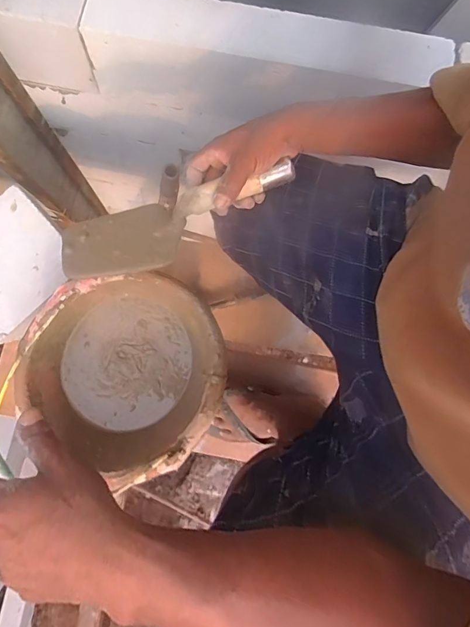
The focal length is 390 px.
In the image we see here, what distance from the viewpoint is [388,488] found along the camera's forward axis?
1.385ft

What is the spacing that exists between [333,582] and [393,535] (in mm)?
106

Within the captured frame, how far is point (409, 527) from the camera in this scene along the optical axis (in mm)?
412

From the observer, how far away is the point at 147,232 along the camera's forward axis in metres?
0.474

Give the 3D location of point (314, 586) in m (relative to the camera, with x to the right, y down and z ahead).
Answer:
(0.046, 0.164, 0.315)

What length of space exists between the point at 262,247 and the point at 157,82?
1.359ft

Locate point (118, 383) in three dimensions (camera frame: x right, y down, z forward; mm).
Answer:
(-198, 103, 684)

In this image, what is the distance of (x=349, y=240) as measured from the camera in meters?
0.515

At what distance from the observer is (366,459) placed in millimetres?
429

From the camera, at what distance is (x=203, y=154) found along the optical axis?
0.429 meters

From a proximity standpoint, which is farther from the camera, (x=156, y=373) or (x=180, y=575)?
(x=156, y=373)

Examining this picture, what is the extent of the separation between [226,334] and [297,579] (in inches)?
20.53

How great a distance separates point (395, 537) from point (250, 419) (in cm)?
37.3

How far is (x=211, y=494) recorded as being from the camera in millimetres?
2545

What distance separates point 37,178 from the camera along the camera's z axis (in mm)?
997

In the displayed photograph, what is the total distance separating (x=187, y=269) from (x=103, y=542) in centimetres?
51.9

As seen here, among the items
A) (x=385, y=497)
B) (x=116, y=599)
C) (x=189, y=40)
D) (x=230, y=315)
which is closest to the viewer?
(x=116, y=599)

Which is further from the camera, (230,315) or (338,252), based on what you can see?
(230,315)

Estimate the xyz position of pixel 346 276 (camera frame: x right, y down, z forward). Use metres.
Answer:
(0.133, -0.056, 0.503)

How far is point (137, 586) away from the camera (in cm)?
28.1

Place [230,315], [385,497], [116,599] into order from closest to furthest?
[116,599], [385,497], [230,315]

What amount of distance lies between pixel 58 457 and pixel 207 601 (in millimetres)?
130

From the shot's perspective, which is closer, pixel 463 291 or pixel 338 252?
pixel 463 291
